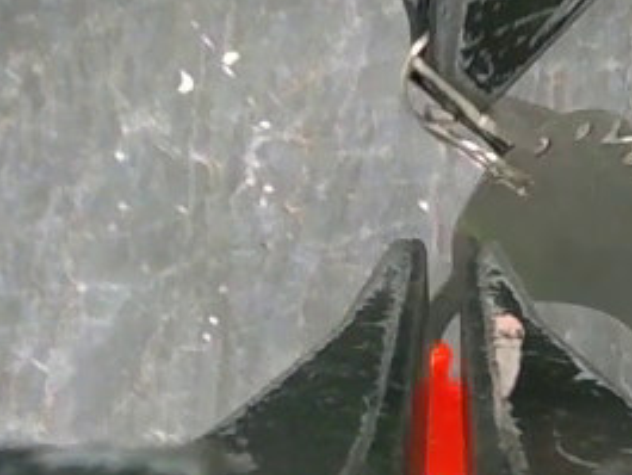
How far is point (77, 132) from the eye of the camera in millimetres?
516

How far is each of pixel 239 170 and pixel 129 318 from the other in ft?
0.26

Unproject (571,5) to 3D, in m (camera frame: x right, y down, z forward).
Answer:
(0.039, -0.036, 0.153)

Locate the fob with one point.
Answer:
[449, 423]

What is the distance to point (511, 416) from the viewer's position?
0.09 m

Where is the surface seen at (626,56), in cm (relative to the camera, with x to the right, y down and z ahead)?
(12.7, -7.4, 40.4)

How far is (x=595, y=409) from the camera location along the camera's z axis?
87mm

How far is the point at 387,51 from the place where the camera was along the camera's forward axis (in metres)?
0.45

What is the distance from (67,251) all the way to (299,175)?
11.9 cm

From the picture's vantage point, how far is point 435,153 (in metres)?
0.43

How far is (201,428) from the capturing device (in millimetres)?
442

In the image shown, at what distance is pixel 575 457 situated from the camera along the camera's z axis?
76 mm

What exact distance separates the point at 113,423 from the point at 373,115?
0.17 meters

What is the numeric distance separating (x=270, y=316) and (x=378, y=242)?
5.5 centimetres

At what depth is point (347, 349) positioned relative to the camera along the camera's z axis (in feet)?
0.34
